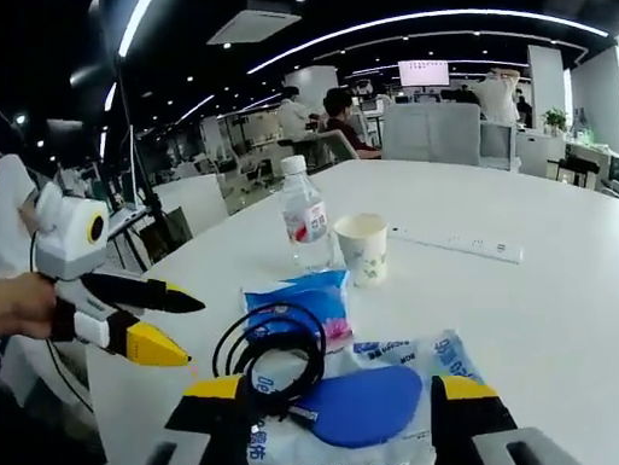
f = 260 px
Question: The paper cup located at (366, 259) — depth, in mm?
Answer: 331mm from the camera.

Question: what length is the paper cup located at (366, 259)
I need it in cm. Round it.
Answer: About 10cm.

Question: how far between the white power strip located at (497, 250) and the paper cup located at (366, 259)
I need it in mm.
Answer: 247mm

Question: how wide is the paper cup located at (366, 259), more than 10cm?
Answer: no

